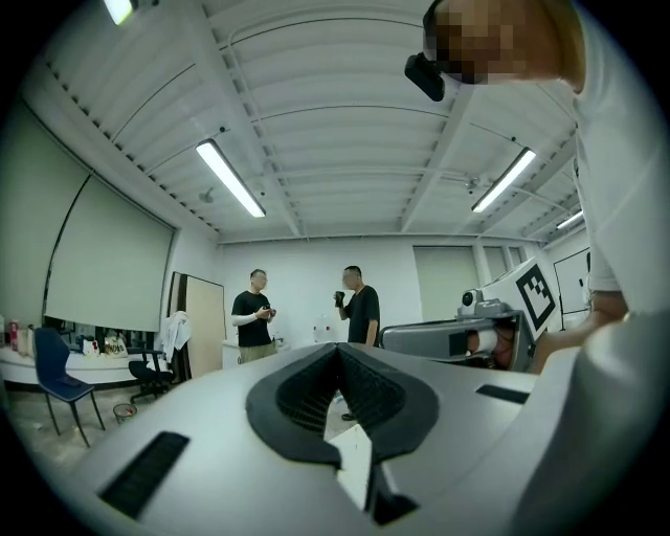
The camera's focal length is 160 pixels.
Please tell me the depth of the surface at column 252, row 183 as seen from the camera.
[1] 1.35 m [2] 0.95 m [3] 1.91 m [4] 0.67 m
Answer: 3
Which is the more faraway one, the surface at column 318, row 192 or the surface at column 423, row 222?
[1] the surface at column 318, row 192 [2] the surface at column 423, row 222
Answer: 2
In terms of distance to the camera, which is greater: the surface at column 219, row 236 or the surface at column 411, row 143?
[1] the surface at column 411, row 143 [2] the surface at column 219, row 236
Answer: 2
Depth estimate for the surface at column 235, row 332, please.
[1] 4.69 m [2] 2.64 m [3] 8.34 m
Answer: 2
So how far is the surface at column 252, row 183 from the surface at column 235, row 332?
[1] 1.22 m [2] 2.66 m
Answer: 2
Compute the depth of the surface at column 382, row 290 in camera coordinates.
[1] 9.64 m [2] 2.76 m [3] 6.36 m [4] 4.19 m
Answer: 2
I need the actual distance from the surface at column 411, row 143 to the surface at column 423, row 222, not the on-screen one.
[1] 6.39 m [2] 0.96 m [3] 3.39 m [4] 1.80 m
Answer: 4
